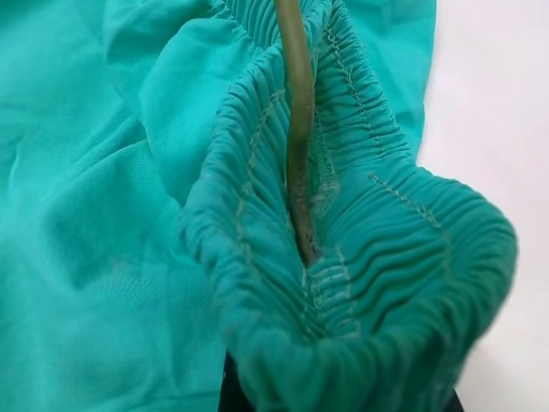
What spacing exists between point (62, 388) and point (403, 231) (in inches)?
4.27

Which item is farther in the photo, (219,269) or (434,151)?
(434,151)

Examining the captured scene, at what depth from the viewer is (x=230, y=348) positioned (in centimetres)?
6.4

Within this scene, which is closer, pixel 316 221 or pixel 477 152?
pixel 316 221

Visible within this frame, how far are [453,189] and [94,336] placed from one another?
0.351ft

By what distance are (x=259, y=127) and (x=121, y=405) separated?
9.0 centimetres

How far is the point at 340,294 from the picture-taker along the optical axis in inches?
3.00

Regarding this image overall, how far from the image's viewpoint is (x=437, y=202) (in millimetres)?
82

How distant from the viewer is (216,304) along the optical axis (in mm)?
69

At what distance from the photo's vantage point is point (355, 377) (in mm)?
61

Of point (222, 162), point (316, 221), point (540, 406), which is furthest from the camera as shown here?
point (540, 406)

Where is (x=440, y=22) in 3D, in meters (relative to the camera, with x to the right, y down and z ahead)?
(0.089, -0.098, 0.198)

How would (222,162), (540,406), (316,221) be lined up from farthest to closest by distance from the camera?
(540,406), (316,221), (222,162)

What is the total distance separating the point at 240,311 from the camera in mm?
66

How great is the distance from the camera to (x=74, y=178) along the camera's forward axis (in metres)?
0.128

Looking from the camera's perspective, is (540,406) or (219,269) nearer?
(219,269)

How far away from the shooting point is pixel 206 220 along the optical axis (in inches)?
2.60

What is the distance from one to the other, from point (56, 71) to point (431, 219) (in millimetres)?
152

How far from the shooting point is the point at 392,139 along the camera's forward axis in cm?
10.3

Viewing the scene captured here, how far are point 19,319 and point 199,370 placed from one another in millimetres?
62

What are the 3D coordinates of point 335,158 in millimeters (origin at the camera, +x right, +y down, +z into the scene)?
(17, -13, 103)

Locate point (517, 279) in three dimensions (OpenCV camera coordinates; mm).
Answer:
(108, 33, 166)

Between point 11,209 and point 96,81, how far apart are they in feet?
0.191
